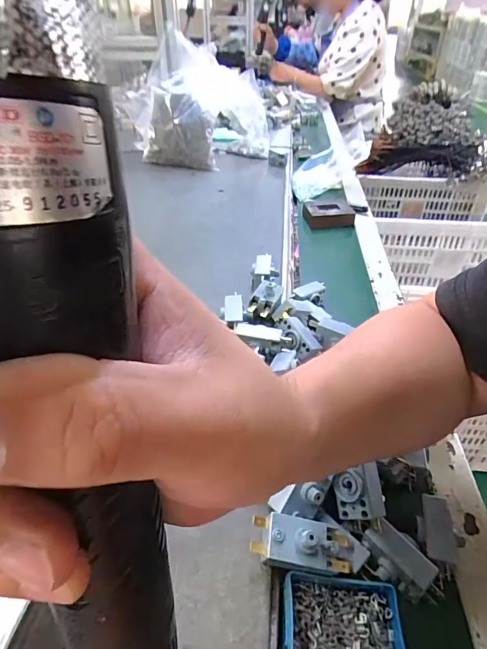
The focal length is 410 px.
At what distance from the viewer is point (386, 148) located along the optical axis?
1.266m

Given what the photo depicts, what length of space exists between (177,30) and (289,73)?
904 millimetres

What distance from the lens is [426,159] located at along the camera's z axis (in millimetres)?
1336

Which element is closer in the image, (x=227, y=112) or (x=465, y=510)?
(x=465, y=510)

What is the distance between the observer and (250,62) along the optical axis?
1.692m

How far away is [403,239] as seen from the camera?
3.432 feet

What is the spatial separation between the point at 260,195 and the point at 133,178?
0.240 m

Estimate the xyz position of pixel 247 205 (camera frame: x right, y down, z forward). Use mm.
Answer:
(6, -208, 707)

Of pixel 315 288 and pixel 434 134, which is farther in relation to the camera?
pixel 434 134

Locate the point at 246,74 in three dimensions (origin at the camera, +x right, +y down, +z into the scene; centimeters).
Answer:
(0.6, -55.8, 90.5)

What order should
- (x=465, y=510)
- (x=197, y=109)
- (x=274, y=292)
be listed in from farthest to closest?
(x=197, y=109)
(x=274, y=292)
(x=465, y=510)

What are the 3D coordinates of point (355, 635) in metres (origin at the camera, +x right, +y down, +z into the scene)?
(0.069, 0.193, 0.251)

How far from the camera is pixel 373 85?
1.633 meters

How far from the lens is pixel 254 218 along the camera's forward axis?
27.10 inches

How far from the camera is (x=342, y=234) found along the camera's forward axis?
0.693 meters

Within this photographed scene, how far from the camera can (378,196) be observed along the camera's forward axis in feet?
4.331

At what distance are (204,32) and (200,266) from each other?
1938 mm

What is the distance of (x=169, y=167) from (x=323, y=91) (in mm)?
984

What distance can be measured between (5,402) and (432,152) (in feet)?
5.023

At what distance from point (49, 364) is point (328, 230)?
67.3 cm

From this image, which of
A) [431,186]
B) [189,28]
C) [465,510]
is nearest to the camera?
[465,510]

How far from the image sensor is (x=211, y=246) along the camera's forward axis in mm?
642

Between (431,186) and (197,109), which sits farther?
(431,186)
